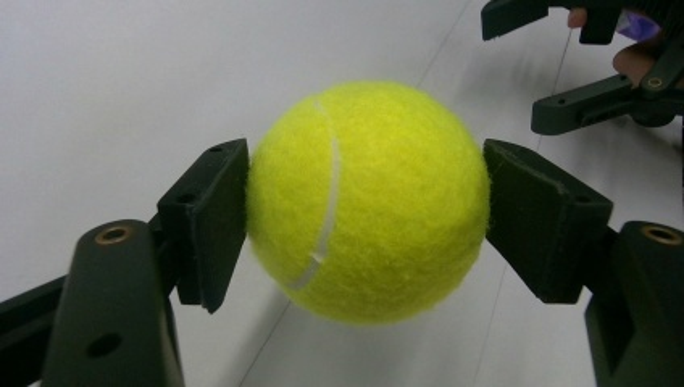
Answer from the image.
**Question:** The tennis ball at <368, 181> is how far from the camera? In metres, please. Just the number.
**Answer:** 0.080

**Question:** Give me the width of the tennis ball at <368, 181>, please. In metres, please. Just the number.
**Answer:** 0.066

